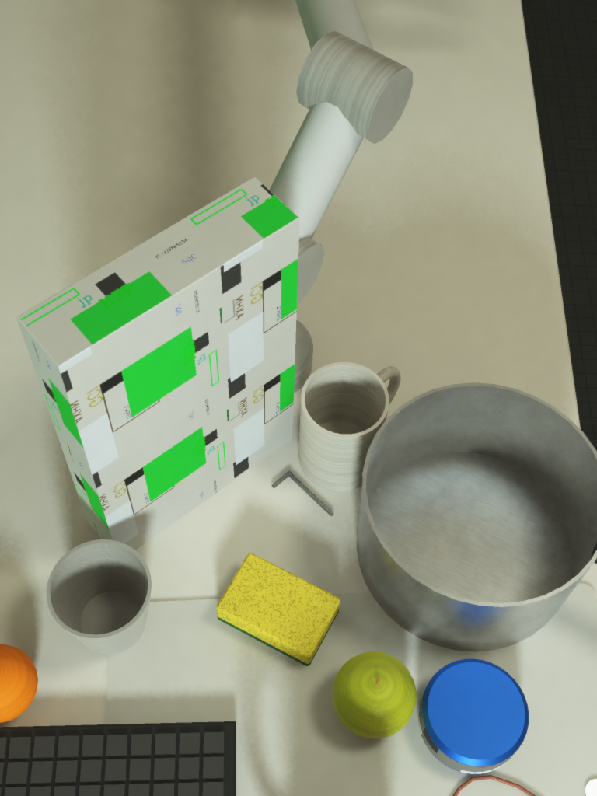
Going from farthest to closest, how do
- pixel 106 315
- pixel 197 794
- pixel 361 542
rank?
pixel 361 542, pixel 197 794, pixel 106 315

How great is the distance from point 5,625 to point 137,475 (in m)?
0.19

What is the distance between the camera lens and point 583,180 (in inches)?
92.06

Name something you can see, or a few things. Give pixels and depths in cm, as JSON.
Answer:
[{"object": "pot", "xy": [476, 514], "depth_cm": 96.6}, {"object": "sponge", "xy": [278, 609], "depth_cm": 89.0}]

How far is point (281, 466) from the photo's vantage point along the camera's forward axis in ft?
3.26

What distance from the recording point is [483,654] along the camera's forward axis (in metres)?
0.90

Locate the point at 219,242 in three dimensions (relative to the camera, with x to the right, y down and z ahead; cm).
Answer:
(-5.4, -10.6, 72.7)

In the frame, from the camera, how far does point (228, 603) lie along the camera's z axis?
0.89 meters

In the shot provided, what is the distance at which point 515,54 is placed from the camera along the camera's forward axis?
1.29 m

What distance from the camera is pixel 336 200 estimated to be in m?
1.17

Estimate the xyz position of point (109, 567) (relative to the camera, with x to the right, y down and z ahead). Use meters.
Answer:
(-0.157, 0.141, 0.891)

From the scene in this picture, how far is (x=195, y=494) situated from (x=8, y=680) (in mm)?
224

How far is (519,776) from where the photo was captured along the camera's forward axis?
0.85 m

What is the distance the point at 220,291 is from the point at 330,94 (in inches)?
8.57

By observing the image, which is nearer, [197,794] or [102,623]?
[197,794]

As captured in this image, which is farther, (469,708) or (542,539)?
(542,539)

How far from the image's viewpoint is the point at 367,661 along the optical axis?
83.9 centimetres

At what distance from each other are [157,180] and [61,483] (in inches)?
14.92
